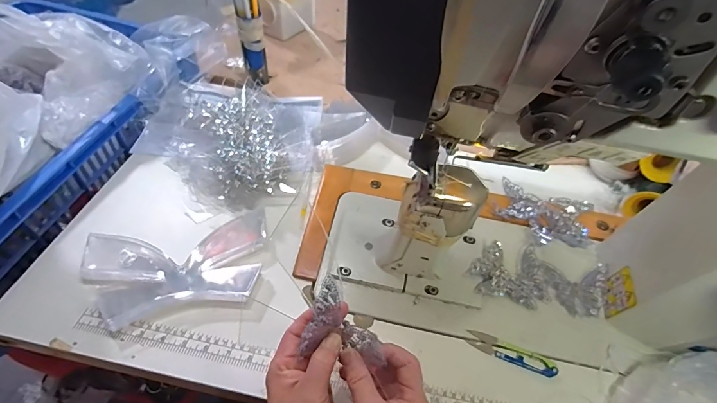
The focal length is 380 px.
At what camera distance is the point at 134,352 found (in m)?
0.417

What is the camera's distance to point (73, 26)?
68.2 cm

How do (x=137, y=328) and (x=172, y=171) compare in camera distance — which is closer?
(x=137, y=328)

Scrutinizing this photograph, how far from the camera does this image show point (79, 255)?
469 millimetres

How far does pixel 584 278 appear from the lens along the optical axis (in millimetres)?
501

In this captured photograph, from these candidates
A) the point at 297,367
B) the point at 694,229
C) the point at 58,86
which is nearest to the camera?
the point at 297,367

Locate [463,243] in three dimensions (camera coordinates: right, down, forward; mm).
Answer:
(144, 58, 521)

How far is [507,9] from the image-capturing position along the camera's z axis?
7.36 inches

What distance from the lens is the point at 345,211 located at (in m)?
0.547

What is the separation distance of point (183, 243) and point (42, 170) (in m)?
0.208

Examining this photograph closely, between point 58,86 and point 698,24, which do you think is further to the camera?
point 58,86

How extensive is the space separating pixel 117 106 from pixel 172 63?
0.120m

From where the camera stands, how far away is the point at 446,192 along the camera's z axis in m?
0.359

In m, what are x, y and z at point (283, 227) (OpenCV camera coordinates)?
(-0.106, 0.037, 0.538)

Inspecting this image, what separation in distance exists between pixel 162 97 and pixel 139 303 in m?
0.389

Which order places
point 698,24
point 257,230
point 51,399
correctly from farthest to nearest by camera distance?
point 51,399, point 257,230, point 698,24

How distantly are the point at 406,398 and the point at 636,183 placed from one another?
56.2cm

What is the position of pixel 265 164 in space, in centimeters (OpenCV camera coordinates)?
(-13.2, -5.2, 53.5)

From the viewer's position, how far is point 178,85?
27.33 inches

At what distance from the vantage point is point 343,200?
0.560 meters

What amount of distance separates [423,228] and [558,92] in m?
0.202

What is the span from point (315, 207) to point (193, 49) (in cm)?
38.9

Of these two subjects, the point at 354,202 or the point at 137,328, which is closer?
the point at 137,328
